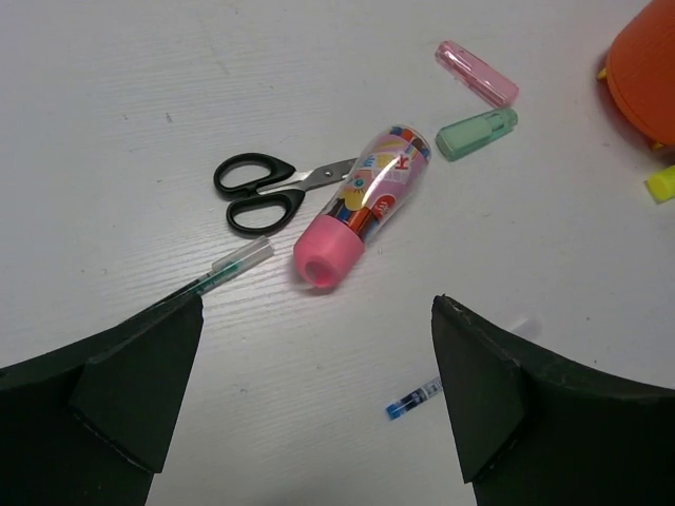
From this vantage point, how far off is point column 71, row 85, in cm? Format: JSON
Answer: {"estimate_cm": 31}
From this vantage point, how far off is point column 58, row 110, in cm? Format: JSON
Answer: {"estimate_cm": 30}
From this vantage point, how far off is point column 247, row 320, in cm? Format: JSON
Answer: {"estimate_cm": 29}
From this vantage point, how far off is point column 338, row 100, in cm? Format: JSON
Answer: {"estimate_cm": 35}
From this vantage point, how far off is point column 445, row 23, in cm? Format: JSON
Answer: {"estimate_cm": 40}
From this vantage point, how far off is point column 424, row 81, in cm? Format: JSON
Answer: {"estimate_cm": 38}
